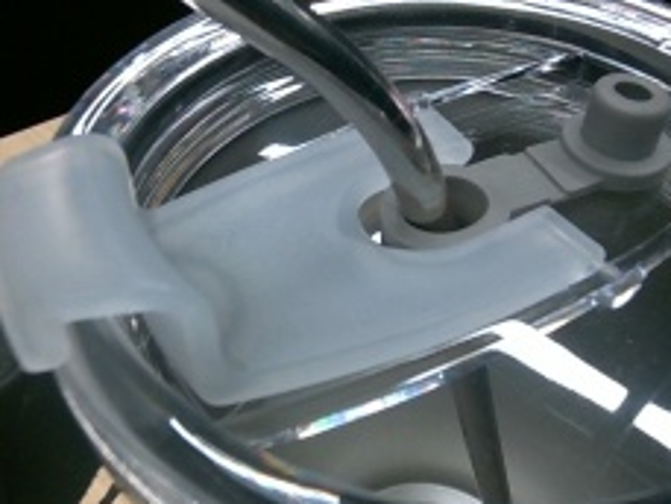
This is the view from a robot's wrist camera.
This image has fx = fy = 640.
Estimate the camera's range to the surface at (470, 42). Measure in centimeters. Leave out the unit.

13.0

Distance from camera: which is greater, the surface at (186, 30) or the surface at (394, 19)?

surface at (394, 19)

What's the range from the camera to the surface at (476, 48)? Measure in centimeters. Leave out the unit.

13.0

